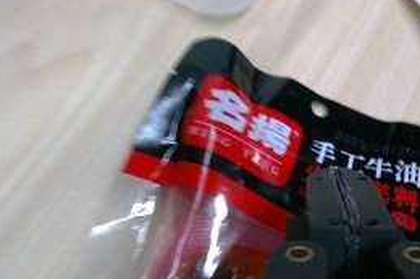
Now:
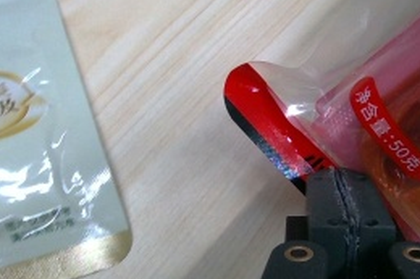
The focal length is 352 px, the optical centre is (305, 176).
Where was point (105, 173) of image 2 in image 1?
out of view
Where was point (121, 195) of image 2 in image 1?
out of view
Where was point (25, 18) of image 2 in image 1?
out of view
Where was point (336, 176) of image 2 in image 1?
on the gripper
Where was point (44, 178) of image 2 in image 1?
out of view
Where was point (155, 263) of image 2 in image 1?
out of view
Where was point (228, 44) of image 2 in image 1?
[72, 201]
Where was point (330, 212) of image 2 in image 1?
on the gripper
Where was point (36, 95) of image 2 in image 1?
out of view
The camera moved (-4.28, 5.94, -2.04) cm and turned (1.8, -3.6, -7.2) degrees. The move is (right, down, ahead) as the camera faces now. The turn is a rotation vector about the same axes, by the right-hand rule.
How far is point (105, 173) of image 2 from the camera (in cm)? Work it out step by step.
Match in image 1: out of view, so can't triangulate
Depth ≈ 11.9 cm
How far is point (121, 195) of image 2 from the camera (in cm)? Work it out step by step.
Match in image 1: out of view, so can't triangulate
Depth ≈ 12.1 cm
